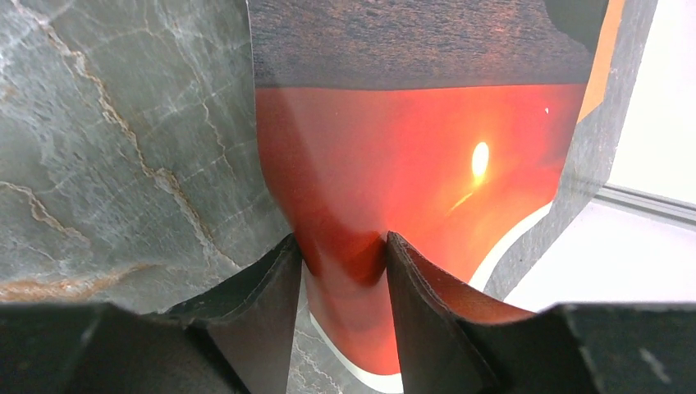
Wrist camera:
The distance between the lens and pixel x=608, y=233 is 54 cm.
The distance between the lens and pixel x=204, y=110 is 13 cm.
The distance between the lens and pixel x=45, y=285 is 11 cm.
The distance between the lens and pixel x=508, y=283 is 42 cm.
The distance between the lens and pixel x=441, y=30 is 19 cm.
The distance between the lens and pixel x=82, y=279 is 12 cm.
